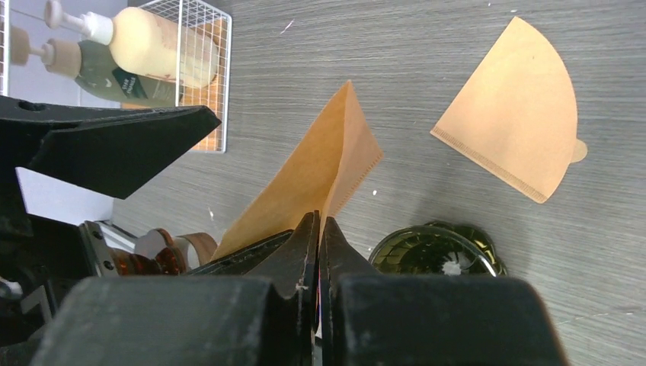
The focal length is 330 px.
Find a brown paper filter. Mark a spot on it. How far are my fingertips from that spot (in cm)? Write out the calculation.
Where the fingertips would meet: pixel (318, 221), depth ≈ 14.9 cm
Brown paper filter: pixel (507, 121), depth ≈ 28.5 cm
Forward = object depth - fingertip depth = 28.5 - 14.9 = 13.6 cm
Right of the fingertips ≈ 16.2 cm
Down from the fingertips ≈ -7.1 cm
Total distance = √(forward² + right² + down²) = √(13.6² + 16.2² + (-7.1)²) = 22.3 cm
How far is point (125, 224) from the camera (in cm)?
66.6
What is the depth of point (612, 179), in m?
0.25
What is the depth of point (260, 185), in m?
0.45
